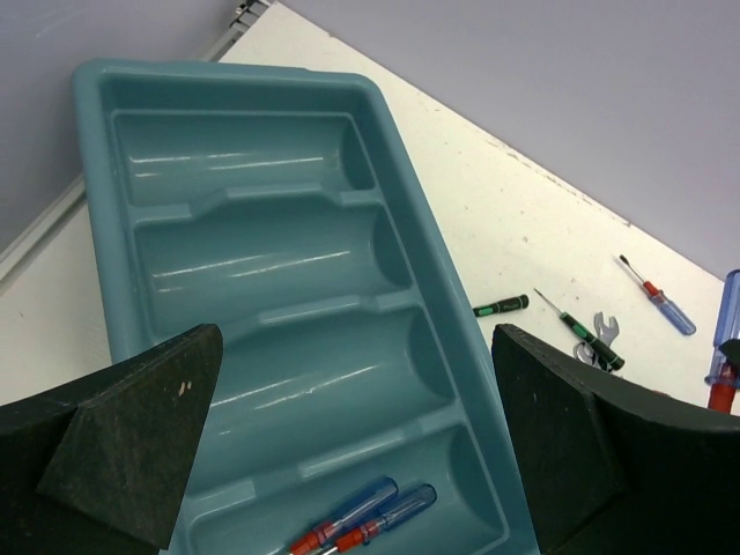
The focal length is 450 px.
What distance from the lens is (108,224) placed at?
31.9 centimetres

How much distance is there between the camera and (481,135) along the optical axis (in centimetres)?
68.6

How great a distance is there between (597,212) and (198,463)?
2.190ft

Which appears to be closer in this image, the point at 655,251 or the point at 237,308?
the point at 237,308

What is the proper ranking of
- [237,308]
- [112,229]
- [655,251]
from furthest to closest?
1. [655,251]
2. [237,308]
3. [112,229]

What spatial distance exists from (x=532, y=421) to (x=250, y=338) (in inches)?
11.19

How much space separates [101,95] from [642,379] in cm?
69.4

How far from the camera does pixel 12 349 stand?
0.35 meters

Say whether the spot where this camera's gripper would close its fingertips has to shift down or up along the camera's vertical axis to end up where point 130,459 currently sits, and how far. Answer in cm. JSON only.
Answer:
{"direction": "down", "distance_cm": 2.1}

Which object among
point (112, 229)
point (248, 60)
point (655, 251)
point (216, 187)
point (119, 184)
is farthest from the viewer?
point (655, 251)

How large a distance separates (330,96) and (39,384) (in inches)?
14.84

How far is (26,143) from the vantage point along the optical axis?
1.234 ft

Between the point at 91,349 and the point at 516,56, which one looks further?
the point at 516,56

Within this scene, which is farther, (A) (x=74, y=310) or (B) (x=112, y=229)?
(A) (x=74, y=310)

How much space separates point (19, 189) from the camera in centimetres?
39.0

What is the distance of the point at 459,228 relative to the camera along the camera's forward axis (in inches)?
23.17

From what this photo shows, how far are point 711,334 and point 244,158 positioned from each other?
0.74m

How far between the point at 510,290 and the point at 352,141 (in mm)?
270

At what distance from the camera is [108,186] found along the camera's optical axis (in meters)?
0.33

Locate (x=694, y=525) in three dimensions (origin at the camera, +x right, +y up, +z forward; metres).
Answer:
(0.044, -0.033, 0.061)

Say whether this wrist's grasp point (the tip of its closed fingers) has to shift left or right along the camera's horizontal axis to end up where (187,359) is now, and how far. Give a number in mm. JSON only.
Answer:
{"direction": "left", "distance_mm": 45}

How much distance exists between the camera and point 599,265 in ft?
2.19

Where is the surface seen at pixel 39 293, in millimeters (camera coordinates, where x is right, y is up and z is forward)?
(-277, -8, 371)

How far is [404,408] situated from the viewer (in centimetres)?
43.6

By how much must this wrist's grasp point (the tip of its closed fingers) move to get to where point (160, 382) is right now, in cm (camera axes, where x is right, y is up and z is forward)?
(-4.5, -0.7, -4.1)

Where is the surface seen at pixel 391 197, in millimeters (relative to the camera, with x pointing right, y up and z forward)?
(19, 91, 476)

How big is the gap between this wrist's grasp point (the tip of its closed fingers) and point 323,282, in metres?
0.32
